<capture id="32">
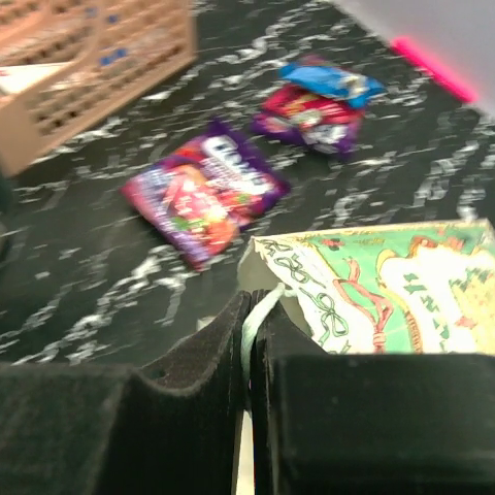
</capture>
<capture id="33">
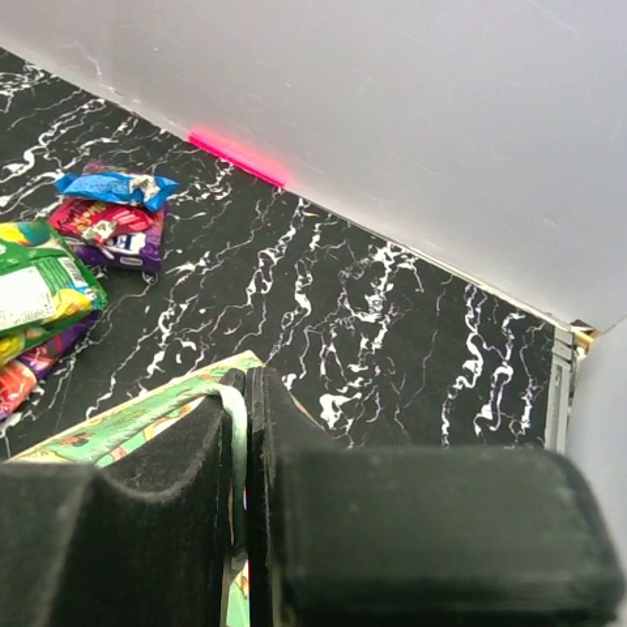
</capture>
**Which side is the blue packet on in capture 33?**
left

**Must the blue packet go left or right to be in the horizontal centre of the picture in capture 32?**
left

